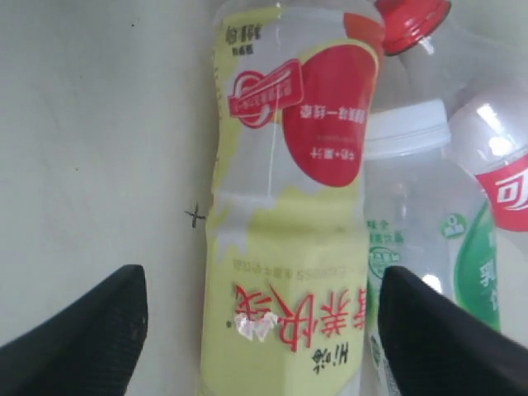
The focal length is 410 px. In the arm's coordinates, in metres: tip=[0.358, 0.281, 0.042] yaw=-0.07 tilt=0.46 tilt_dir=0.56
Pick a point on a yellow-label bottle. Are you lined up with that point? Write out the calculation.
Yellow-label bottle: pixel (289, 248)
Going straight down, the gripper lands at: (264, 293)
Offset right in the image ≈ 0.007 m
Offset up in the image ≈ 0.014 m
Image right, in the arm's axes = (cos(yaw), sin(yaw)) = (cos(-0.07), sin(-0.07)) = (0.998, -0.070)
Image up, in the arm's axes = (-sin(yaw), cos(yaw)) = (0.070, 0.998)
Move = offset right × image right + offset up × image up = 0.007 × (0.998, -0.070) + 0.014 × (0.070, 0.998) = (0.008, 0.013) m
Target = tip + move = (0.358, 0.281) + (0.008, 0.013) = (0.366, 0.294) m
Distance to move = √(0.008² + 0.013²) = 0.015 m
Lined up (within 0.02 m)? 0.015 < 0.02, so yes
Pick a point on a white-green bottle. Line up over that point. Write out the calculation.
White-green bottle: pixel (412, 248)
Going straight down, the gripper lands at: (264, 293)
Offset right in the image ≈ 0.061 m
Offset up in the image ≈ 0.007 m
Image right, in the arm's axes = (cos(yaw), sin(yaw)) = (cos(-0.07), sin(-0.07)) = (0.998, -0.070)
Image up, in the arm's axes = (-sin(yaw), cos(yaw)) = (0.070, 0.998)
Move = offset right × image right + offset up × image up = 0.061 × (0.998, -0.070) + 0.007 × (0.070, 0.998) = (0.061, 0.003) m
Target = tip + move = (0.358, 0.281) + (0.061, 0.003) = (0.419, 0.284) m
Distance to move = √(0.061² + 0.003²) = 0.061 m
Lined up to begin with (within 0.02 m)? 0.061 ≥ 0.02, so no
